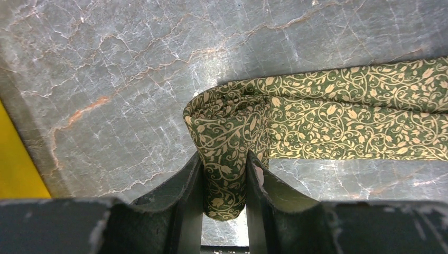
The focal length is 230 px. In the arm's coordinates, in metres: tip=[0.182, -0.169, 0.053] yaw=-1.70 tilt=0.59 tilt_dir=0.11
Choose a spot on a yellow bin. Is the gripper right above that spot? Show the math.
Yellow bin: at (22, 184)
Going straight down, the gripper lands at: (224, 156)
Gap right in the picture ≈ -0.206 m
Gap up in the picture ≈ -0.056 m
Picture right, in the arm's axes = (cos(yaw), sin(yaw)) = (cos(-1.70), sin(-1.70)) = (-0.129, -0.992)
Picture up, in the arm's axes = (-sin(yaw), cos(yaw)) = (0.992, -0.129)
Move = gap right * picture right + gap up * picture up = -0.206 * (-0.129, -0.992) + (-0.056) * (0.992, -0.129) = (-0.029, 0.212) m
Target = tip + move = (0.182, -0.169) + (-0.029, 0.212) = (0.153, 0.043) m
Length of the move = sqrt((-0.029)^2 + 0.212^2) = 0.214 m
Lined up (within 0.02 m)? 0.214 >= 0.02, so no
